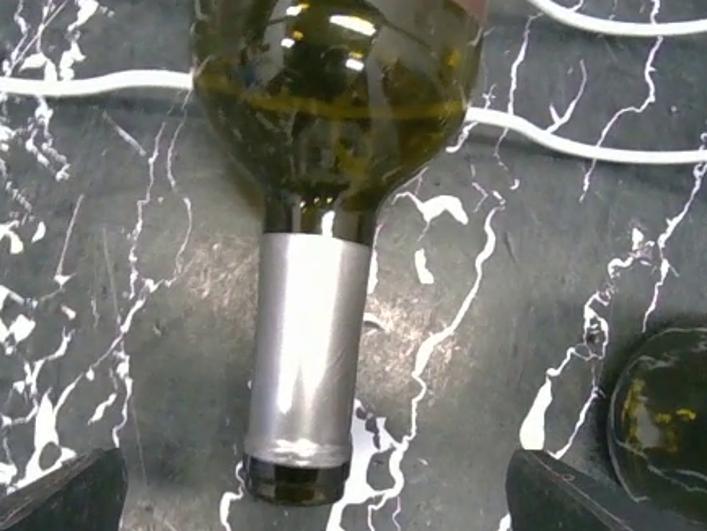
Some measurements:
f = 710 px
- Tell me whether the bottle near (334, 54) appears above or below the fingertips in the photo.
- above
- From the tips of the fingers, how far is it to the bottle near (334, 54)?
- 91 mm
